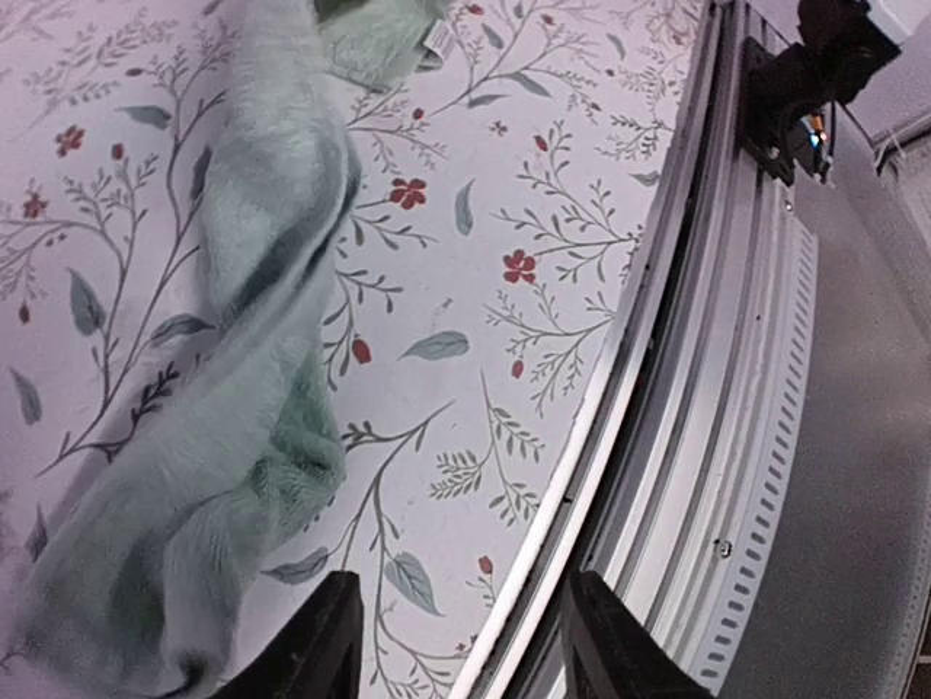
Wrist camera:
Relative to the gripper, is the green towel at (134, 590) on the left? yes
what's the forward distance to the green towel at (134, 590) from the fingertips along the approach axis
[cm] 2.3 centimetres
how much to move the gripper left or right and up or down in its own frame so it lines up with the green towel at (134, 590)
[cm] 11.8 centimetres left, 5.3 centimetres down
